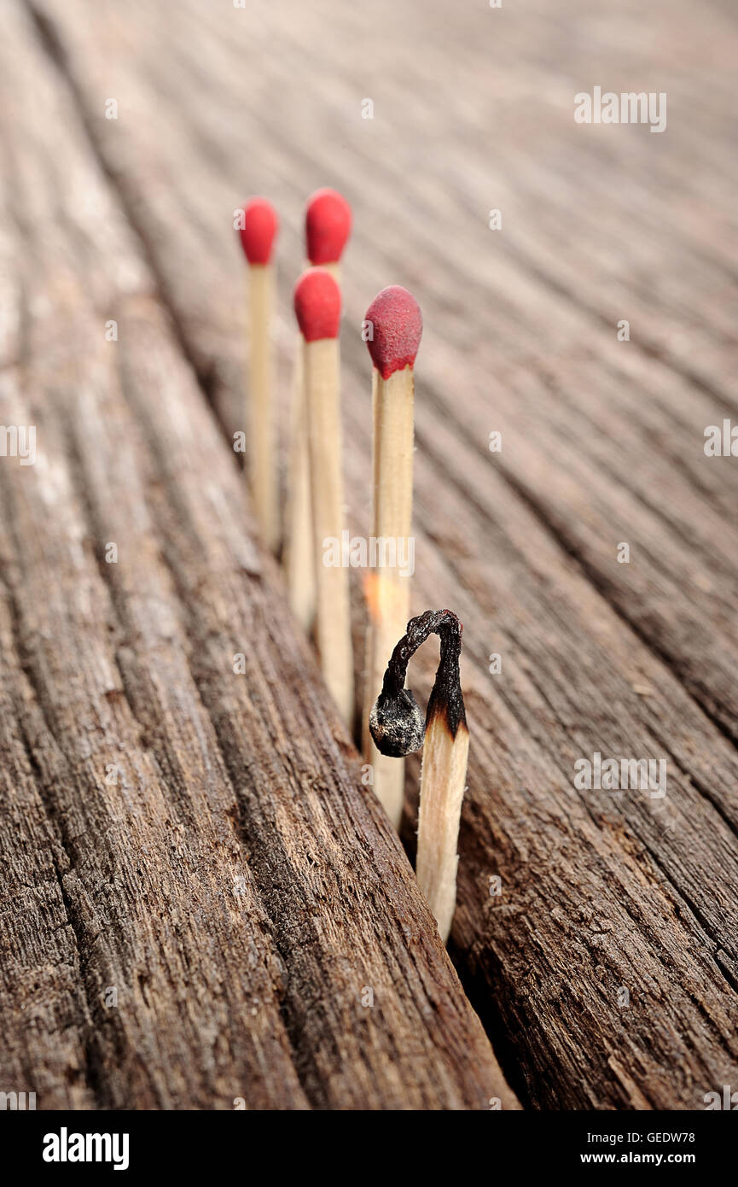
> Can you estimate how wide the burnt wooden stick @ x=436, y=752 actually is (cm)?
0.4 cm
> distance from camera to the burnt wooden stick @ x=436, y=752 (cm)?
6.4 cm
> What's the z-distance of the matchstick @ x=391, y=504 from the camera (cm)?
6.5 cm
